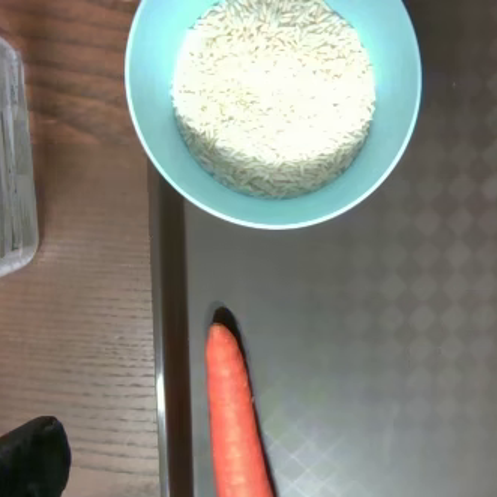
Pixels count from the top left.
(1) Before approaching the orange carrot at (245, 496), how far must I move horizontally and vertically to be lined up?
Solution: left: 2.8 centimeters and down: 14.2 centimeters
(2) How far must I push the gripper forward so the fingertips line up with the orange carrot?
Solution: 10.3 centimeters
